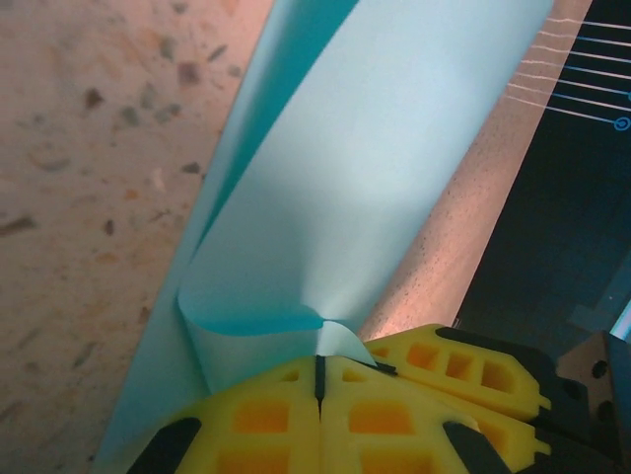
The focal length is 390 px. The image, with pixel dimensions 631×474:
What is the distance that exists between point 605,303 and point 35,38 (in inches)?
27.68

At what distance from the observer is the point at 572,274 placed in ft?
1.878

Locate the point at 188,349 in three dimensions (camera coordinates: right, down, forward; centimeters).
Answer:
(-2.2, 1.9, 6.6)

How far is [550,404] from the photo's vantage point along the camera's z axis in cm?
11.5

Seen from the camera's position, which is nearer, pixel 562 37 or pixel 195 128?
pixel 195 128

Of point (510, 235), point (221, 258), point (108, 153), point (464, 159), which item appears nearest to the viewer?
point (108, 153)

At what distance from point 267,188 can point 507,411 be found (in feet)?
0.332

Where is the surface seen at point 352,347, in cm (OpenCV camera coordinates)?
(1.1, 3.3, 11.5)

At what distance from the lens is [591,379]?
0.418 feet

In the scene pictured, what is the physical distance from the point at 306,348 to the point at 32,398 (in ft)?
0.205

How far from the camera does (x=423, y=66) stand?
0.313 feet

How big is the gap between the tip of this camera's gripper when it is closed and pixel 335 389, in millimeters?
21

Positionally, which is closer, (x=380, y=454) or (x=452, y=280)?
(x=380, y=454)

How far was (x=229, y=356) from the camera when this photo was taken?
0.072m

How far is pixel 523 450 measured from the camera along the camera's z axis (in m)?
0.102

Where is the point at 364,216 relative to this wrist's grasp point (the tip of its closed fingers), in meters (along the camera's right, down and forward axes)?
(0.012, -0.040, 0.013)

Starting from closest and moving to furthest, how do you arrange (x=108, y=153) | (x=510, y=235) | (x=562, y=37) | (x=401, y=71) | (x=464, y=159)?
(x=108, y=153) → (x=401, y=71) → (x=464, y=159) → (x=562, y=37) → (x=510, y=235)

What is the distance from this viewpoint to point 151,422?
0.065m

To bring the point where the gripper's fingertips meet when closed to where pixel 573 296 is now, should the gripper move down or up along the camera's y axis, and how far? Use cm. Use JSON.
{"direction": "down", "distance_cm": 5.7}

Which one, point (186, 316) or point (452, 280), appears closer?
point (186, 316)

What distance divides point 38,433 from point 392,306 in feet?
0.521

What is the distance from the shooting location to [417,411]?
0.065 meters

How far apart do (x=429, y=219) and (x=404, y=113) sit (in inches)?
3.58

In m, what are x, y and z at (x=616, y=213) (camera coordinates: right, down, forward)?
(0.420, -0.032, 0.529)

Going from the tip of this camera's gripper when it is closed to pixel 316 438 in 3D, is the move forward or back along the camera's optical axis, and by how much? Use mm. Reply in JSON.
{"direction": "back", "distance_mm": 35}

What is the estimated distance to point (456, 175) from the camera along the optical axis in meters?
0.192

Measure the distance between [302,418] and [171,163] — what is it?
0.147ft
